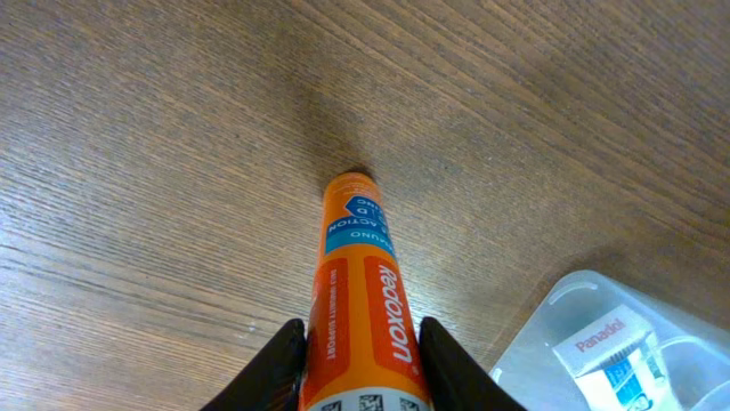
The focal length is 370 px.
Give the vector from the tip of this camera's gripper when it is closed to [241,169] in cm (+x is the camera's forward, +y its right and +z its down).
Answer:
(8.0, -5.8, -5.1)

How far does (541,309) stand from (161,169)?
221mm

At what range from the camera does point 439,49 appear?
0.168 metres

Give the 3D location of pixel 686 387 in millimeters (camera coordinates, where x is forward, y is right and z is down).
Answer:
(272, 237, 134)

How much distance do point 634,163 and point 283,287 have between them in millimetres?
204

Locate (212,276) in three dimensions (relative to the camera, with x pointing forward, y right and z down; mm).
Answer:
(192, -80, 37)

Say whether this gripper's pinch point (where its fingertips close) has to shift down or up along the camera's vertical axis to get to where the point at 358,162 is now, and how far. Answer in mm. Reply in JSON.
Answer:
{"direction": "up", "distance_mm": 55}

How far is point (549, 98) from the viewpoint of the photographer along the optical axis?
0.182 m

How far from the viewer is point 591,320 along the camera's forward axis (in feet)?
0.732

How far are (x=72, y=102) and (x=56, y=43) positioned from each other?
0.074 ft

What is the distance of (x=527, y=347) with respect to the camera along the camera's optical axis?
233mm

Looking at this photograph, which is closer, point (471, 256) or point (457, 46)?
point (457, 46)

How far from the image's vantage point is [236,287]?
0.644 ft

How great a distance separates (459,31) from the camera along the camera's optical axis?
0.166 meters

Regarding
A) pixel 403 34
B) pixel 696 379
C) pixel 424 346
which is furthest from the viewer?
pixel 696 379

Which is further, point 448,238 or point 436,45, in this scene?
point 448,238

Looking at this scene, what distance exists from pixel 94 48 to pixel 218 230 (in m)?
0.092

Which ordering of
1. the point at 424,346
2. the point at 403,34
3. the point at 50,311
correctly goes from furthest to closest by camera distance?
the point at 50,311, the point at 403,34, the point at 424,346

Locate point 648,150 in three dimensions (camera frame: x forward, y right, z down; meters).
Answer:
(0.199, 0.154, -0.031)

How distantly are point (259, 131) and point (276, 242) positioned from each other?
57 mm

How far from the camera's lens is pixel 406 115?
0.176m

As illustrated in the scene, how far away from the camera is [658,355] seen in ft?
0.693

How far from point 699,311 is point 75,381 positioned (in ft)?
1.277

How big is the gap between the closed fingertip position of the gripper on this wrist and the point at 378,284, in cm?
1.4

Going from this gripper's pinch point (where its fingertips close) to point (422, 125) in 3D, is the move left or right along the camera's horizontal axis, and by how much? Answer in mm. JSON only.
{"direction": "right", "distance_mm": 28}

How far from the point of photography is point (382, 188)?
0.188m

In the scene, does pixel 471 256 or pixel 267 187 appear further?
pixel 471 256
